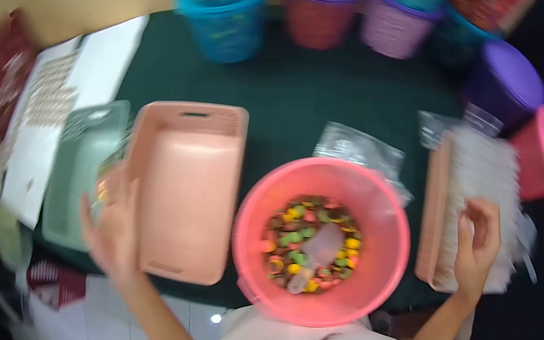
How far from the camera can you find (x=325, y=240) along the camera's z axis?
417mm

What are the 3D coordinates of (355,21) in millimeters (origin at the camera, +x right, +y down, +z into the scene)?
(205, -372, 519)

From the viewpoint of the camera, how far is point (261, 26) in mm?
525

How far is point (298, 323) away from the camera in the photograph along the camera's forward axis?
259 millimetres

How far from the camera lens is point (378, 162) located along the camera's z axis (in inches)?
18.89

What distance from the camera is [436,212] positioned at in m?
0.382

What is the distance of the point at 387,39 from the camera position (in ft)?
1.699

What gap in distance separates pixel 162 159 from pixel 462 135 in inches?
24.25

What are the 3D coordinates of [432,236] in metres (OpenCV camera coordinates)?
(0.285, 0.126, 0.370)

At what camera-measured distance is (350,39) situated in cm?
58.5

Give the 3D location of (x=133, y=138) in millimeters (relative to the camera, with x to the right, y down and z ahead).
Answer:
(-279, -57, 442)

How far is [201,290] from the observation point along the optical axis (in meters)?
0.430

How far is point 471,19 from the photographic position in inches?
14.47
